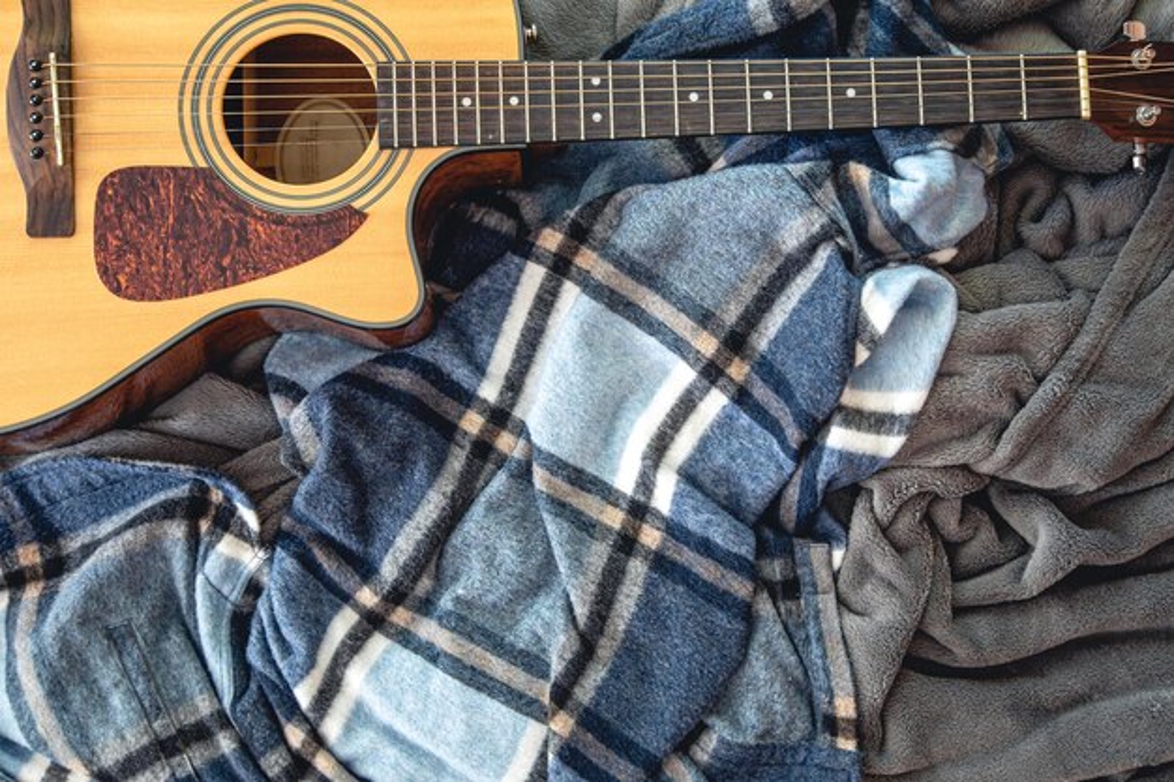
Q1. how about the guitar neck, is it farther than 20 inches from the camera
A: Yes
B: No
A1. A

Q2. Could you estimate how far the tortoiseshell pickguard is from the camera?
A: 41.9 inches
B: 144.2 inches
C: 77.7 inches
A2. A

Q3. What's the distance from my viewpoint to the guitar string at 606,90?
A: 388.4 inches
B: 185.8 inches
C: 42.5 inches
D: 88.9 inches
A3. C

Q4. How far does the camera sit from the surface at 38,642?
A: 5.2 inches
B: 21.1 inches
C: 10.5 inches
D: 42.6 inches
A4. D

Q5. What is the distance between the camera and the guitar sound hole?
A: 21.5 inches
B: 44.8 inches
A5. B

Q6. What depth does the camera see the surface at 421,638 at?
A: 24.1 inches
B: 76.8 inches
C: 43.0 inches
A6. C

Q7. Measure the straight-line distance from the guitar string at 606,90 to the guitar neck at 715,98.
A: 2.7 inches
B: 1.7 inches
C: 1.1 inches
D: 0.7 inches
A7. A

